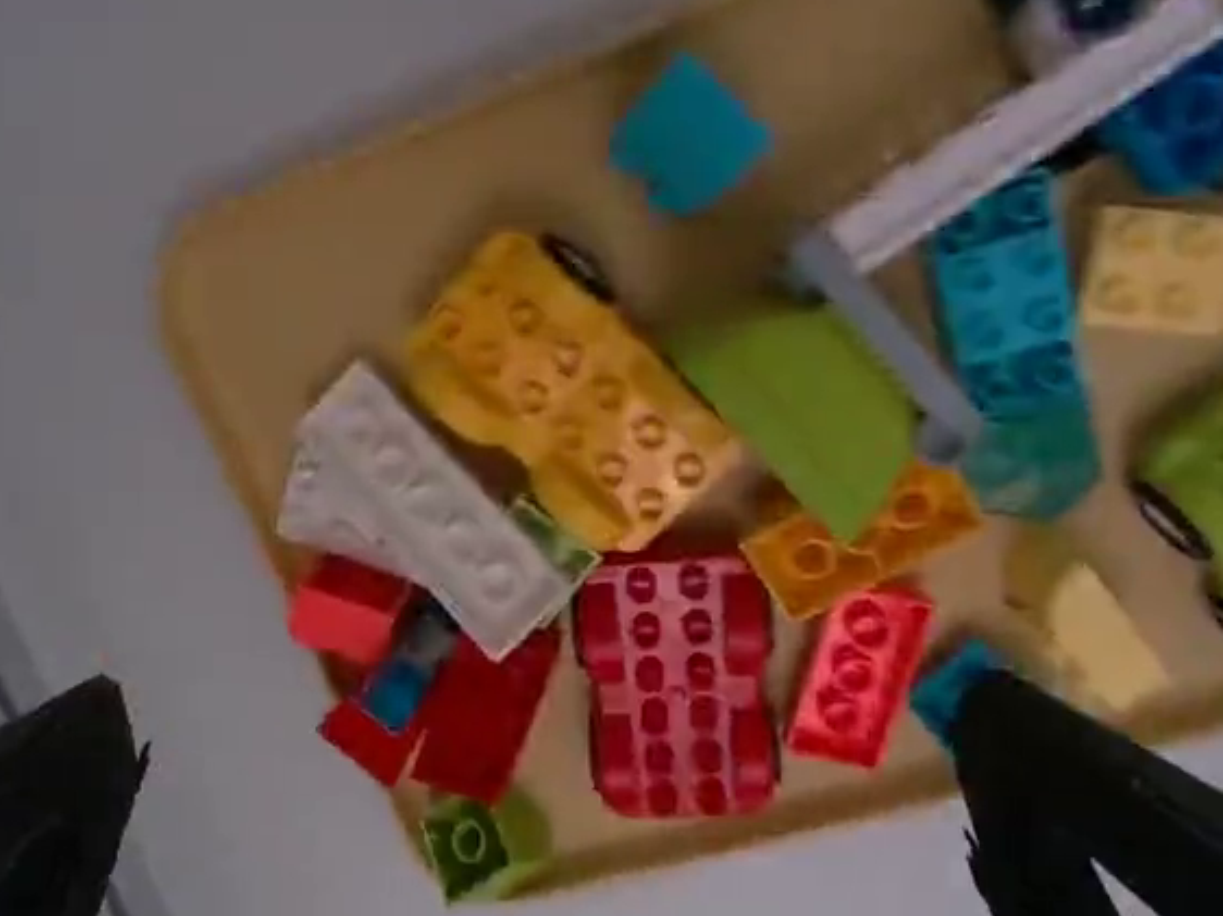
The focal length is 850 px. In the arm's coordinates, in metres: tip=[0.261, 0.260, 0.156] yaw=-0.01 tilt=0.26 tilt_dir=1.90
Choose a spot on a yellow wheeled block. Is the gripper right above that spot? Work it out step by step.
Yellow wheeled block: pixel (571, 394)
Where the gripper would land: (593, 415)
Error right in the picture: about -0.007 m
Error up in the picture: about 0.006 m
Picture right, in the arm's axes = (cos(yaw), sin(yaw)) = (cos(-0.01), sin(-0.01)) = (1.000, -0.010)
Picture up, in the arm's axes = (-sin(yaw), cos(yaw)) = (0.010, 1.000)
Move = error right * picture right + error up * picture up = -0.007 * (1.000, -0.010) + 0.006 * (0.010, 1.000) = (-0.007, 0.006) m
New position = tip + move = (0.261, 0.260) + (-0.007, 0.006) = (0.254, 0.266) m
Distance to move = sqrt((-0.007)^2 + 0.006^2) = 0.009 m
Lined up (within 0.02 m)? 0.009 < 0.02, so yes
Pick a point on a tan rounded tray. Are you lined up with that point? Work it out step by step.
Tan rounded tray: pixel (299, 283)
Where the gripper would land: (593, 415)
Error right in the picture: about -0.095 m
Error up in the picture: about 0.037 m
Picture right, in the arm's axes = (cos(yaw), sin(yaw)) = (cos(-0.01), sin(-0.01)) = (1.000, -0.010)
Picture up, in the arm's axes = (-sin(yaw), cos(yaw)) = (0.010, 1.000)
Move = error right * picture right + error up * picture up = -0.095 * (1.000, -0.010) + 0.037 * (0.010, 1.000) = (-0.095, 0.038) m
New position = tip + move = (0.261, 0.260) + (-0.095, 0.038) = (0.166, 0.298) m
Distance to move = sqrt((-0.095)^2 + 0.038^2) = 0.102 m
Lined up (within 0.02 m)? 0.102 >= 0.02, so no
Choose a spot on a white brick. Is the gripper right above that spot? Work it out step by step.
White brick: pixel (436, 510)
Where the gripper would land: (593, 415)
Error right in the picture: about -0.048 m
Error up in the picture: about -0.029 m
Picture right, in the arm's axes = (cos(yaw), sin(yaw)) = (cos(-0.01), sin(-0.01)) = (1.000, -0.010)
Picture up, in the arm's axes = (-sin(yaw), cos(yaw)) = (0.010, 1.000)
Move = error right * picture right + error up * picture up = -0.048 * (1.000, -0.010) + (-0.029) * (0.010, 1.000) = (-0.048, -0.029) m
New position = tip + move = (0.261, 0.260) + (-0.048, -0.029) = (0.213, 0.231) m
Distance to move = sqrt((-0.048)^2 + (-0.029)^2) = 0.056 m
Lined up (within 0.02 m)? 0.056 >= 0.02, so no
